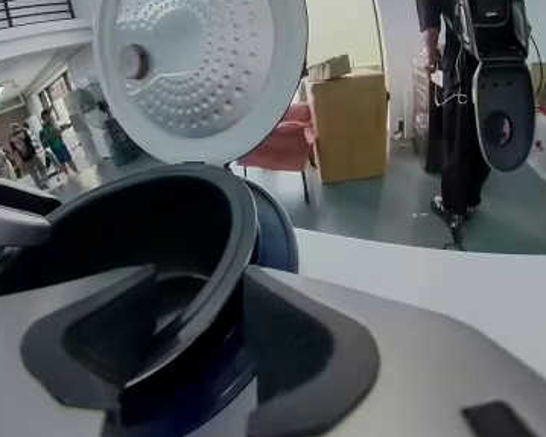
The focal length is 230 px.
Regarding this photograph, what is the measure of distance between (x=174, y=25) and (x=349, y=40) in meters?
2.841

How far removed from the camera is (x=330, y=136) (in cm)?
167.0

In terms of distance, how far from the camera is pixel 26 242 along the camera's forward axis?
133 millimetres

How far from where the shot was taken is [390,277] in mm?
384

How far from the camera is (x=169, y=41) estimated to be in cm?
17.1

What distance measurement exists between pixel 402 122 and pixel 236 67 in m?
2.748

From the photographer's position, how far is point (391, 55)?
1.958 metres

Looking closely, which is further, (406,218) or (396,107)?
(396,107)

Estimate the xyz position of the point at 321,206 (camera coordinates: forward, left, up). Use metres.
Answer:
(1.740, -0.354, 0.082)

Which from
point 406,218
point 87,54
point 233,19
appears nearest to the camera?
point 233,19

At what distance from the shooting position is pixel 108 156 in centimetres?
351.7

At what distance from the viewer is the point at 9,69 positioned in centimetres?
169.7

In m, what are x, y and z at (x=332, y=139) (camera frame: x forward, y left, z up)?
(1.687, -0.461, 0.564)

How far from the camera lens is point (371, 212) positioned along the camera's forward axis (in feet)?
5.300

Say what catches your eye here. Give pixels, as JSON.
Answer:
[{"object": "backpack", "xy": [492, 3]}]

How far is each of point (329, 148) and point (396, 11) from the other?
1630 millimetres

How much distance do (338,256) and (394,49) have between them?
98.76 inches

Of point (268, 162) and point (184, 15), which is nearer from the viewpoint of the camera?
point (184, 15)
